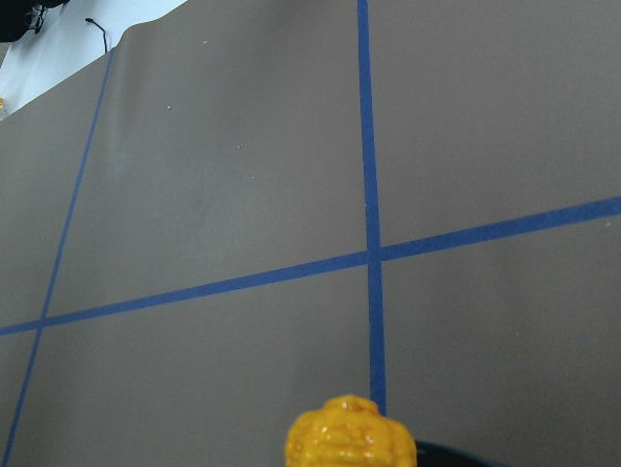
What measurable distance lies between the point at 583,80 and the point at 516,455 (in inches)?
8.40

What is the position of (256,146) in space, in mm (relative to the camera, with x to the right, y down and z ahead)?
(-47, -76, 425)

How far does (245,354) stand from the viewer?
0.35m

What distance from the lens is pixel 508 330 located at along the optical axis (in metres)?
0.26

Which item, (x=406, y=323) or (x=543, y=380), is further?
(x=406, y=323)

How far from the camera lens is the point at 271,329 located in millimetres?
345

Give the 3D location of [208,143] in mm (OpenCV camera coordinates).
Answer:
(-98, -86, 465)

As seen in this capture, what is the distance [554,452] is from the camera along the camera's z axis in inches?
9.02

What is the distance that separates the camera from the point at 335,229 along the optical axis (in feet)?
1.13

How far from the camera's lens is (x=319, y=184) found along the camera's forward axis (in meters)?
0.37

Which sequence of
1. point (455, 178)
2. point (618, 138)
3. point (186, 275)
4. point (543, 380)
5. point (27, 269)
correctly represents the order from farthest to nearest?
1. point (27, 269)
2. point (186, 275)
3. point (455, 178)
4. point (618, 138)
5. point (543, 380)

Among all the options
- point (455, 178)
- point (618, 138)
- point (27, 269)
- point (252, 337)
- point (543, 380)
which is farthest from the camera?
point (27, 269)

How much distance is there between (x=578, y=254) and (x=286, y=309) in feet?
0.61

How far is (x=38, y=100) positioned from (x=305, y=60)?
527 millimetres

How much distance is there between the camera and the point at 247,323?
359 millimetres

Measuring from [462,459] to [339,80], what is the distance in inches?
11.55

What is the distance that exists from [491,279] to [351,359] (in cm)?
9.7

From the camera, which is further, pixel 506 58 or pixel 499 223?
pixel 506 58

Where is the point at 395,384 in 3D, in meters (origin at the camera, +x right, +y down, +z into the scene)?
(0.049, 0.088, 0.282)

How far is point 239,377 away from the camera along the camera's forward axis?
0.35 meters

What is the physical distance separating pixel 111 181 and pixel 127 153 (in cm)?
3.6

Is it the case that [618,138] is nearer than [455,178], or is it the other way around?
[618,138]

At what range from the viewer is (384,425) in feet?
0.51
